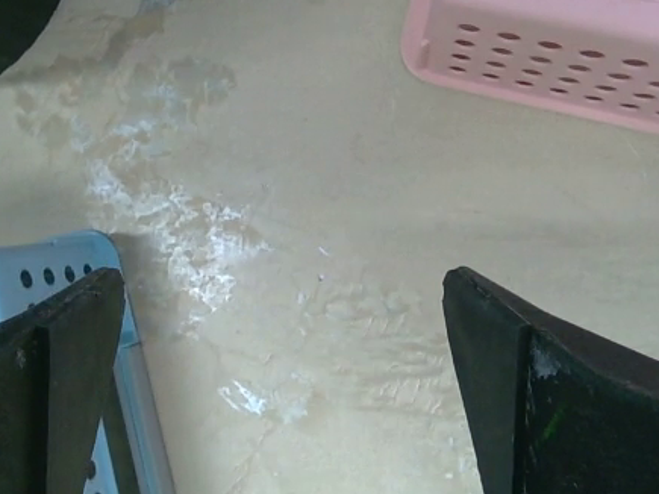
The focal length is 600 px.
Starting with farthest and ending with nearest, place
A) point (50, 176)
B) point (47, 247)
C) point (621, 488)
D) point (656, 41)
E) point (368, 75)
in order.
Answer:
point (50, 176)
point (368, 75)
point (47, 247)
point (656, 41)
point (621, 488)

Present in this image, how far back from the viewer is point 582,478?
0.278ft

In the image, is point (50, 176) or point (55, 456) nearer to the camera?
point (55, 456)

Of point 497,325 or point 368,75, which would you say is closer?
point 497,325

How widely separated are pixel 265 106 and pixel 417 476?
19.4 cm

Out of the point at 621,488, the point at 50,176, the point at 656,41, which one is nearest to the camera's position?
the point at 621,488

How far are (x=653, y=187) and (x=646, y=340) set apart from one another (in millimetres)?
69

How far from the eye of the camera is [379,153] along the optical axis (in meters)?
0.290

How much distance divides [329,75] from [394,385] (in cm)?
15.4

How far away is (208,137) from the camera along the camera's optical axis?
0.987 ft

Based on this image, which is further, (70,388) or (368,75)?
(368,75)

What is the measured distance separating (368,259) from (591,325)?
104mm

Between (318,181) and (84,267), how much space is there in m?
0.125

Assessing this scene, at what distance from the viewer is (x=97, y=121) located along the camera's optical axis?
12.14 inches

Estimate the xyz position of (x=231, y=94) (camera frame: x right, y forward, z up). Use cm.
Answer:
(-5.1, 29.9, 7.8)

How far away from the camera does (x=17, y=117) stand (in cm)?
31.4

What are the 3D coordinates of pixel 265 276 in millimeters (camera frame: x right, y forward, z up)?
(-32, 298, -15)

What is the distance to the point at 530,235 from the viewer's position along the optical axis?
0.924 feet

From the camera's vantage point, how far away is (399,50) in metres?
0.288

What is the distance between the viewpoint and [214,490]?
0.994 feet

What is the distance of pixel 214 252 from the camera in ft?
0.988

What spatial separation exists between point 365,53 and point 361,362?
15.1 centimetres

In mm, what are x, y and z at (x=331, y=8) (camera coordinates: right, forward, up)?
(1, 292, 119)
